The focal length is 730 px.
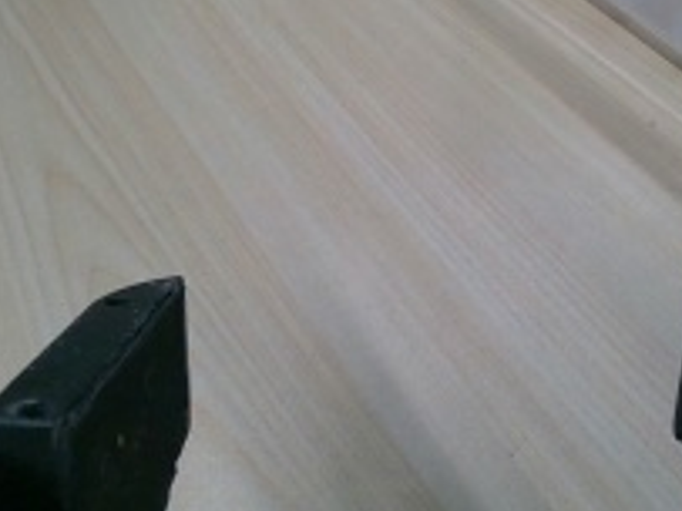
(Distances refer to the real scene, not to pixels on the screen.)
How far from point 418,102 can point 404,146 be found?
16 millimetres

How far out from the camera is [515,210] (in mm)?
175

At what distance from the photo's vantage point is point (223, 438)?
0.156 metres

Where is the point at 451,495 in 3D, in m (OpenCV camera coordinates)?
(0.022, 0.047, 0.141)

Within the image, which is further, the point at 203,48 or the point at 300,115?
the point at 203,48

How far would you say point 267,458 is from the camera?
0.152m

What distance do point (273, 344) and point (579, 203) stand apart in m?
0.079

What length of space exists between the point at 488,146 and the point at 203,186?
2.99 inches

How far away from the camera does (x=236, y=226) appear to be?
0.614ft

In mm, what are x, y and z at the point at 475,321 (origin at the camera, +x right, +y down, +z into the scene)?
(30, 15, 161)

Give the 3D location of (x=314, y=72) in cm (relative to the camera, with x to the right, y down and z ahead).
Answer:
(-0.7, -5.3, 21.3)

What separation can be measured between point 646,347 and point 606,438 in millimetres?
22

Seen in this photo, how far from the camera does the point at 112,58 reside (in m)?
0.233

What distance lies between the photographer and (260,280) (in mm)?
177

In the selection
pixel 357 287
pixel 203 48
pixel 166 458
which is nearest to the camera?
pixel 166 458

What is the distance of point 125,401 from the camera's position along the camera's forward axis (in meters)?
0.075

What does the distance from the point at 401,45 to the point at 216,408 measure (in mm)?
117

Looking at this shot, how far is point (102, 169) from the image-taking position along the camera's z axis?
20.7 cm

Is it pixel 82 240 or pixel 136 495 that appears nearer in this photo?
pixel 136 495

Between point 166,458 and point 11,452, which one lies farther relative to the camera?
point 166,458

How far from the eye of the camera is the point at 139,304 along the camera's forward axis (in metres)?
0.087

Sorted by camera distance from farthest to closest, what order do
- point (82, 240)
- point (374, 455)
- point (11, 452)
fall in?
point (82, 240)
point (374, 455)
point (11, 452)
